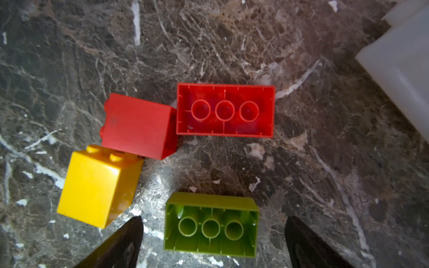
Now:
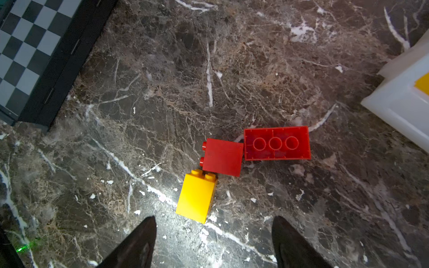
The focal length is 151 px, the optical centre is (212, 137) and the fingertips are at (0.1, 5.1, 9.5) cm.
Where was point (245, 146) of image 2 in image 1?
[177, 112]
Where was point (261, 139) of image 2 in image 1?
[203, 103]
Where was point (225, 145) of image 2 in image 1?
[141, 107]
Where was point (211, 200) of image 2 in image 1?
[116, 193]
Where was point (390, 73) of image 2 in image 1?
[398, 19]
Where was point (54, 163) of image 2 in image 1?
out of view
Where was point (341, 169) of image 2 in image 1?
[310, 152]
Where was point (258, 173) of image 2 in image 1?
[202, 153]
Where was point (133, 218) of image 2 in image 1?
[16, 211]
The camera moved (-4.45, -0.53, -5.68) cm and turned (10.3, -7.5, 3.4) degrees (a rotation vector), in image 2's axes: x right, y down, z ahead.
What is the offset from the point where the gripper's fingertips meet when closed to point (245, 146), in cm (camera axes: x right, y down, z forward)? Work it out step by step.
Same point in image 1: (177, 112)
Lens distortion: small
Corrected for the turn = (177, 112) rotated by (-10.3, 7.5, -3.4) degrees = (197, 141)
Parallax in x = 197 - 245 = -48 px
Pixels from centre = 197 - 212 = -15 px
Depth = (focal length * move right - pixels from centre * move ahead) / parallax = (151 * (-4.45) - (-15) * (-5.68)) / (-48) = (-671.95 - 85.2) / (-48) = -757.15 / (-48) = 15.8 cm
Right of the camera = (x - centre x) * depth / focal length = (245 - 212) * 15.8 / 151 = 3.5 cm
Down from the camera = (y - centre y) * depth / focal length = (146 - 137) * 15.8 / 151 = 0.9 cm
From the fingertips = (right, down, depth) - fingertips = (3.5, 0.9, 15.8) - (0.1, 5.1, 9.5) = (3.4, -4.2, 6.3) cm
If I closed now, would that point be between the fingertips? no
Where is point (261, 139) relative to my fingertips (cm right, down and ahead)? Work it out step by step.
Same point in image 1: (203, 103)
Lens distortion: small
Corrected for the turn = (203, 103) rotated by (-10.3, 7.5, -3.4) degrees = (222, 131)
Parallax in x = 222 - 261 = -39 px
Pixels from centre = 222 - 212 = 10 px
Depth = (focal length * move right - pixels from centre * move ahead) / parallax = (151 * (-4.45) - 10 * (-5.68)) / (-39) = (-671.95 - (-56.8)) / (-39) = -615.15 / (-39) = 15.8 cm
Right of the camera = (x - centre x) * depth / focal length = (261 - 212) * 15.8 / 151 = 5.1 cm
Down from the camera = (y - centre y) * depth / focal length = (139 - 137) * 15.8 / 151 = 0.2 cm
From the fingertips = (right, down, depth) - fingertips = (5.1, 0.2, 15.8) - (0.1, 5.1, 9.5) = (5.0, -4.9, 6.3) cm
If I closed now, would that point be between the fingertips? no
